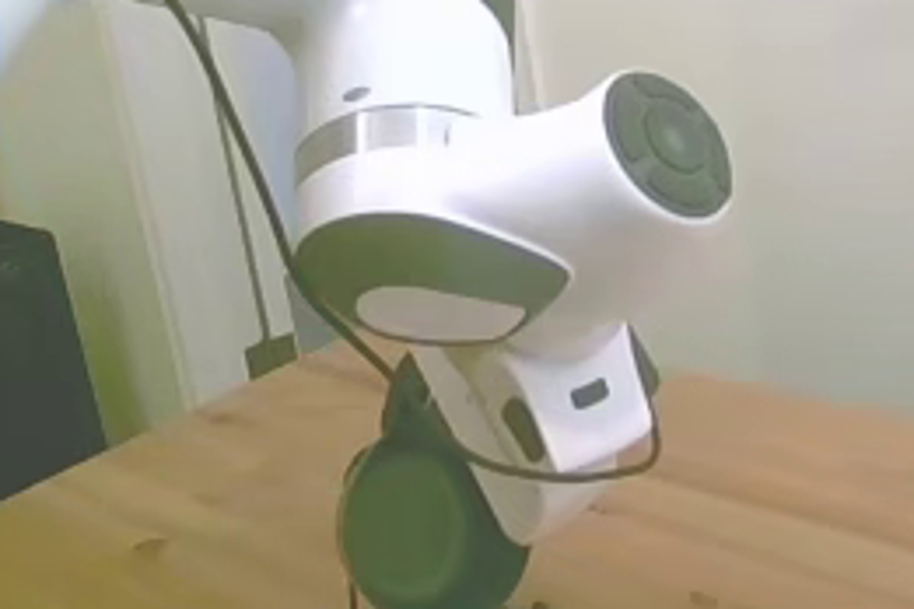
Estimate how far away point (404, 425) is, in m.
0.79
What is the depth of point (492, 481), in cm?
71.1
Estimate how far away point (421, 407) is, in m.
0.77
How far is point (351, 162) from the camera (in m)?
0.54
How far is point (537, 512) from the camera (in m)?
0.67
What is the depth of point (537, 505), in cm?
67.1
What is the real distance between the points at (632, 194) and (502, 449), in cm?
21.3
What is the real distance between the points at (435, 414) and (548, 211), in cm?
25.2
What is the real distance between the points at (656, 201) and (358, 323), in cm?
13.2
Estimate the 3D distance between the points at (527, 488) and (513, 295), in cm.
17.1
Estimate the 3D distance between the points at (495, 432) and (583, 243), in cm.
18.2
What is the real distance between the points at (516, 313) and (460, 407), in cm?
17.2
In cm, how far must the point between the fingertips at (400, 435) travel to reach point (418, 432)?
4.7
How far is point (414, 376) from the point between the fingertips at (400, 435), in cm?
7.3
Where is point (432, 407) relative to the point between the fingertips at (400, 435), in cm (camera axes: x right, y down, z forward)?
2.7, -2.8, -6.3
